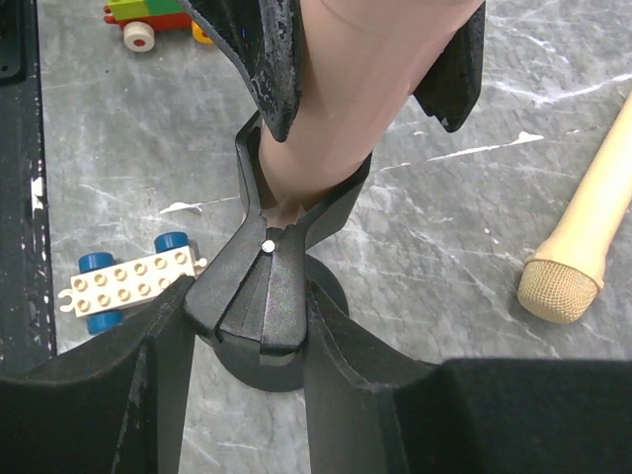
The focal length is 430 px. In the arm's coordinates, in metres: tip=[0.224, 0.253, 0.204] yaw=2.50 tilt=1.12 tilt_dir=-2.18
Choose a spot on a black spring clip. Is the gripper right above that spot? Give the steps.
Black spring clip: at (273, 247)
Where the gripper would land: (248, 288)
Gap right in the image ≈ 0.010 m
Gap up in the image ≈ 0.010 m
Image right, in the arm's axes = (cos(yaw), sin(yaw)) = (cos(2.50), sin(2.50)) = (-0.801, 0.598)
Image up, in the arm's axes = (-sin(yaw), cos(yaw)) = (-0.598, -0.801)
Move = gap right · image right + gap up · image up = 0.010 · (-0.801, 0.598) + 0.010 · (-0.598, -0.801) = (-0.014, -0.002) m
Target = tip + move = (0.224, 0.253) + (-0.014, -0.002) = (0.210, 0.251) m
Distance to move = √((-0.014)² + (-0.002)²) = 0.014 m
Lined up (within 0.02 m)? 0.014 < 0.02, so yes
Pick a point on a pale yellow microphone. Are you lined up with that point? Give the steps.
Pale yellow microphone: at (598, 217)
Where the gripper would land: (248, 288)
Gap right in the image ≈ 0.235 m
Gap up in the image ≈ 0.071 m
Image right, in the arm's axes = (cos(yaw), sin(yaw)) = (cos(2.50), sin(2.50)) = (-0.801, 0.598)
Image up, in the arm's axes = (-sin(yaw), cos(yaw)) = (-0.598, -0.801)
Move = gap right · image right + gap up · image up = 0.235 · (-0.801, 0.598) + 0.071 · (-0.598, -0.801) = (-0.231, 0.084) m
Target = tip + move = (0.224, 0.253) + (-0.231, 0.084) = (-0.007, 0.337) m
Distance to move = √((-0.231)² + 0.084²) = 0.246 m
Lined up (within 0.02 m)? 0.246 ≥ 0.02, so no
